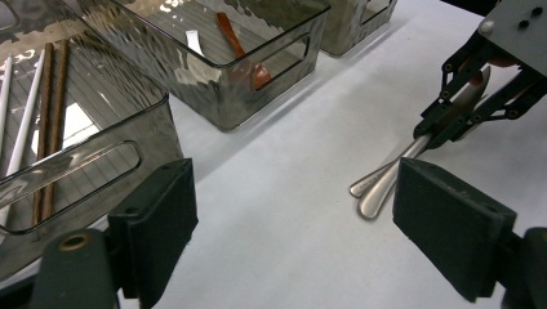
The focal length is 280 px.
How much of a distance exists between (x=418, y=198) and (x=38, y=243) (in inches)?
8.69

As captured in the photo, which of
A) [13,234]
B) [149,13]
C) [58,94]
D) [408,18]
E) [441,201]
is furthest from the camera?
[408,18]

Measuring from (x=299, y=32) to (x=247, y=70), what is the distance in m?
0.071

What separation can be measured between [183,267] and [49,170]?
3.99 inches

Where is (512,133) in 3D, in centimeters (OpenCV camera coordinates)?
(25.9, -2.3, 29.8)

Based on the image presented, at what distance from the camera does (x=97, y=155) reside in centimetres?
17.0

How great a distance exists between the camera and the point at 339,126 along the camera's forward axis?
285 millimetres

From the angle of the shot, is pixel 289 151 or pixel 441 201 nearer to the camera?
pixel 441 201

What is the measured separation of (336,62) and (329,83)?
43 mm

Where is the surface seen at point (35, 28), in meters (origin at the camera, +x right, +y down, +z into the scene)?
(-0.268, -0.143, 0.315)

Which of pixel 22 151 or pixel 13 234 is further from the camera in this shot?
pixel 22 151

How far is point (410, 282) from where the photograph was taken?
0.649 ft

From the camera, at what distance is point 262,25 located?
35.4cm

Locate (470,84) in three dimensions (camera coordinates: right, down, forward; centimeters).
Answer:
(17.4, -6.2, 24.4)

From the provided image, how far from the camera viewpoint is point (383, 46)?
0.381 m

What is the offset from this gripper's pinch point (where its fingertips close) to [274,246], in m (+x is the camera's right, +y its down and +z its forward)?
(-0.009, 0.062, 0.094)

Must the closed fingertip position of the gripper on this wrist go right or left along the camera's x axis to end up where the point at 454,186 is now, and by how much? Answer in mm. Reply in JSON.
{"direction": "right", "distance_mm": 39}

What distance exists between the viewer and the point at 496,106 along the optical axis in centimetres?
21.6

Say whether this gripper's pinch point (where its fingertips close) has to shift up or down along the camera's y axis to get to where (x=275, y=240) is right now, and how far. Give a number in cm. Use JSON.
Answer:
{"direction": "down", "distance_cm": 5.8}

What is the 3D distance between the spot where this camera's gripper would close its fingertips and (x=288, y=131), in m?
0.166

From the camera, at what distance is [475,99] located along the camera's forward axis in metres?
0.244

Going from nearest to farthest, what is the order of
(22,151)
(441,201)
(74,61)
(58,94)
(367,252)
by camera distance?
(441,201)
(367,252)
(22,151)
(58,94)
(74,61)

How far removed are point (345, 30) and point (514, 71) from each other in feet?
0.773

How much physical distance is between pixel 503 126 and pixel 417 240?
307 mm

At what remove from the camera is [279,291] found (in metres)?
0.188

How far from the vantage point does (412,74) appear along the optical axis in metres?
0.350

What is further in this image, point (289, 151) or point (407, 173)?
point (289, 151)
